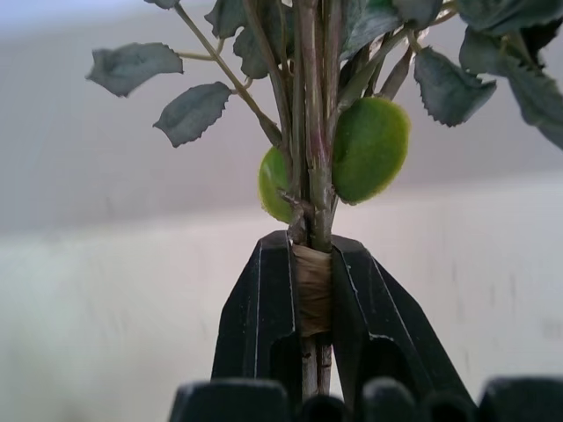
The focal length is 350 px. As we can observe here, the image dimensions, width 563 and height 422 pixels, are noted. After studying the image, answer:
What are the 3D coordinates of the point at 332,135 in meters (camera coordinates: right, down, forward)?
(0.014, -0.019, 0.088)

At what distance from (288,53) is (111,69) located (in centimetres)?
6.0

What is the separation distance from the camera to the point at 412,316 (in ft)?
0.22

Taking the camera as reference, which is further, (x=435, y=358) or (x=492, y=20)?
(x=492, y=20)

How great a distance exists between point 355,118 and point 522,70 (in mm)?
39

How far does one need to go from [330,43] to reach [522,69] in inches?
1.79

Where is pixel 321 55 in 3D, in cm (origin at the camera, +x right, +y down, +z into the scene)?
(1.0, -3.7, 8.4)

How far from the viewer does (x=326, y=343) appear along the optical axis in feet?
0.27

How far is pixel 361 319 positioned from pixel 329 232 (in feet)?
0.10

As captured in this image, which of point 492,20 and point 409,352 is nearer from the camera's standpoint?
point 409,352

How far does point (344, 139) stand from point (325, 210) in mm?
20

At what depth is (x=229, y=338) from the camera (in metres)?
0.06

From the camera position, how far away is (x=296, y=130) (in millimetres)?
90

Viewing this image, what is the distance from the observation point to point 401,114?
91mm

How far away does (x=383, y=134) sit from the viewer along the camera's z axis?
90mm

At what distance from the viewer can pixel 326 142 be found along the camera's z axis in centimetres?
8.8

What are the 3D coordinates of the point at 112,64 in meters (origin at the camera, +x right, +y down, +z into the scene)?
(-0.053, -0.046, 0.110)

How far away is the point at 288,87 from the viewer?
0.09m

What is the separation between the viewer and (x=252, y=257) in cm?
8.6

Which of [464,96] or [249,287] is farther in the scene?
[464,96]
